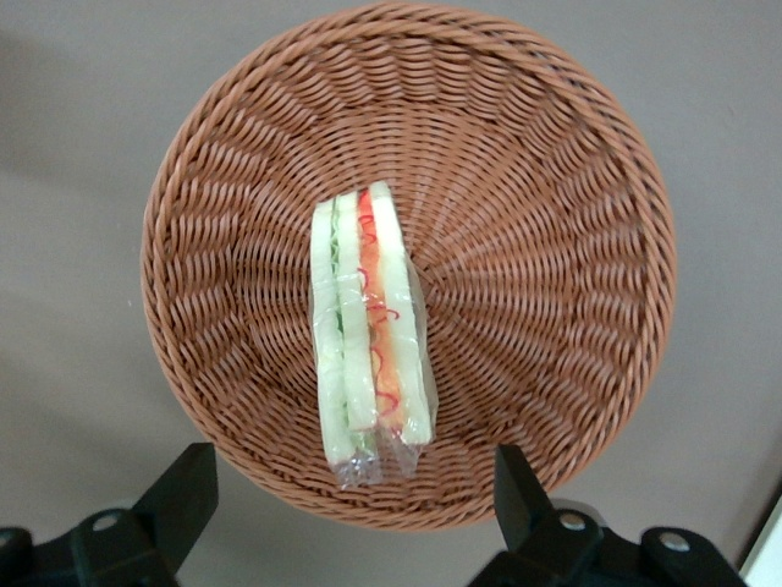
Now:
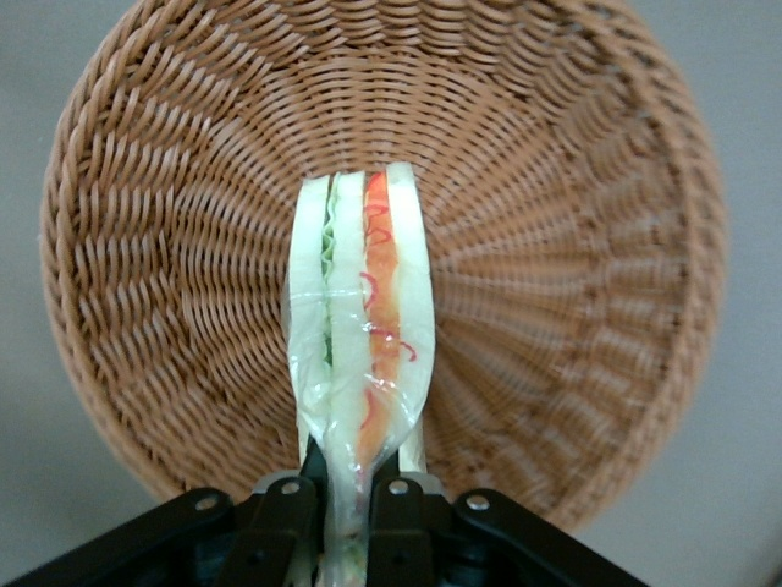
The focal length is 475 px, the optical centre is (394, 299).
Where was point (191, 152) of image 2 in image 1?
[239, 214]
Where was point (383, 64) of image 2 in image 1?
[377, 117]
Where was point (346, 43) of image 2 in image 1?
[345, 106]
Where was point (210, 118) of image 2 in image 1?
[250, 184]
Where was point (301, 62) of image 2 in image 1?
[312, 128]
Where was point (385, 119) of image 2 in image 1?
[386, 159]
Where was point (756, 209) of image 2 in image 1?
[702, 172]
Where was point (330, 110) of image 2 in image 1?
[342, 161]
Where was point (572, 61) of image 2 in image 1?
[524, 93]
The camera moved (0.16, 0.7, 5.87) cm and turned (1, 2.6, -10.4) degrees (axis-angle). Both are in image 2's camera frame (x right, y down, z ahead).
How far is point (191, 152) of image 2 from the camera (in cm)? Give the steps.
In image 1: (239, 214)
Lens distortion: small
With the camera's turn undone = (239, 214) rotated by (-1, -2.6, 10.4) degrees = (233, 192)
Parallax in x = 233 − 191 = 42 px
Pixels from centre = 233 − 394 = -161 px
Depth = (focal length × move right − pixels from centre × move ahead) ÷ parallax = (475 × 0.16 − (-161) × 5.87) ÷ 42 = (76 − (-945.07)) ÷ 42 = 1021.07 ÷ 42 = 24.3 cm
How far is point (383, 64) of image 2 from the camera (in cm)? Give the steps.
In image 1: (377, 117)
Lens distortion: small
With the camera's turn undone = (377, 117) rotated by (-1, -2.6, 10.4) degrees = (388, 124)
Parallax in y = 124 − 64 = 60 px
Pixels from centre = 124 − 299 = -175 px
Depth = (focal length × move down − pixels from centre × move ahead) ÷ parallax = (475 × 0.7 − (-175) × 5.87) ÷ 60 = (332.5 − (-1027.25)) ÷ 60 = 1359.75 ÷ 60 = 22.7 cm
